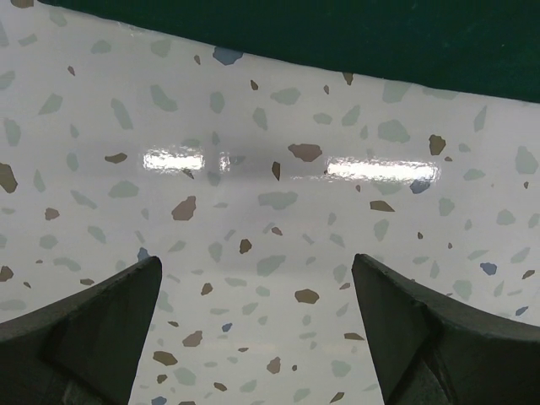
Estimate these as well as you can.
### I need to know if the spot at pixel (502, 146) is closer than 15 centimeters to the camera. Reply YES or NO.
NO.

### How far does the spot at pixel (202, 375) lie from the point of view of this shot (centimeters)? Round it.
29 centimeters.

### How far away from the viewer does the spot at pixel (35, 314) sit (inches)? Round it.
3 inches.

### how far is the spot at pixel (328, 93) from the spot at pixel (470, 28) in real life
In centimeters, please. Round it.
8 centimeters.

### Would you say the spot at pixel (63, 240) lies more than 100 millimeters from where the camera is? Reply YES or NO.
YES.

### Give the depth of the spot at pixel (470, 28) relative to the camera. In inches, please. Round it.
7 inches.

